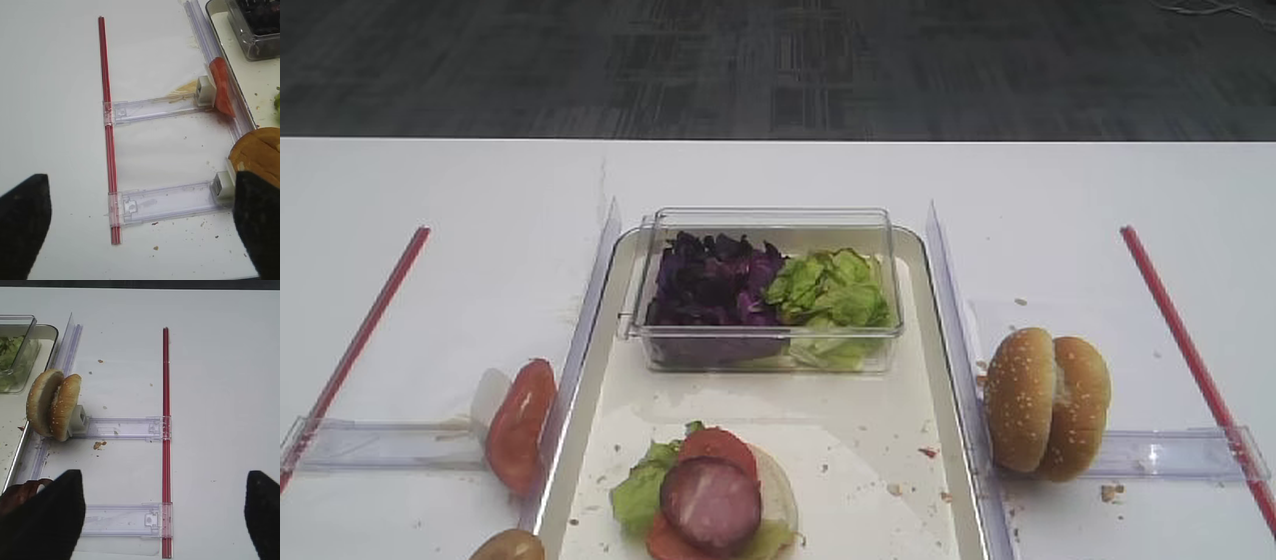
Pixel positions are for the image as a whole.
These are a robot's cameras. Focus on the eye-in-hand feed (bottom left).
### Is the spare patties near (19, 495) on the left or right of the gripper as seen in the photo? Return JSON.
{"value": "left"}

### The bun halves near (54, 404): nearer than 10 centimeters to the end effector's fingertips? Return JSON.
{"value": false}

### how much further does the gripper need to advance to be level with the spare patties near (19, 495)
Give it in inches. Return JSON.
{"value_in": 5.6}

